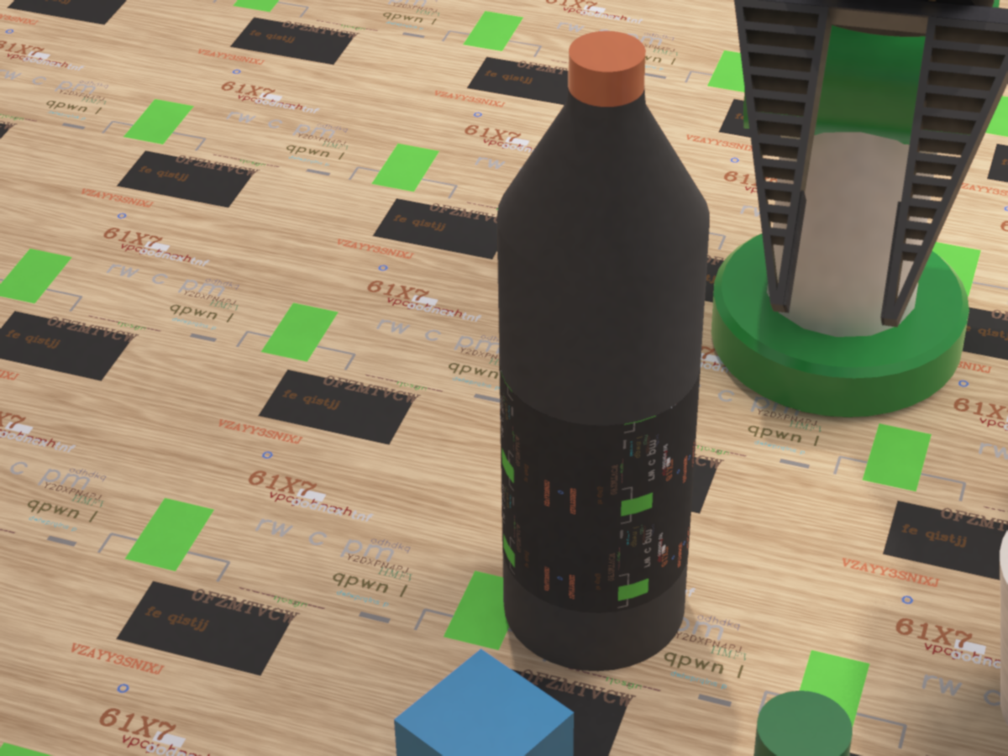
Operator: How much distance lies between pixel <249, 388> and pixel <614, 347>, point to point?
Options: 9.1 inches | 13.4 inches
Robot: 13.4 inches
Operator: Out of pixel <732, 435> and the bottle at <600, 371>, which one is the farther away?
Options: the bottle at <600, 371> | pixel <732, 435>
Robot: pixel <732, 435>
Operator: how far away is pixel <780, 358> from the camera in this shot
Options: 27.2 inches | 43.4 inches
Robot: 43.4 inches
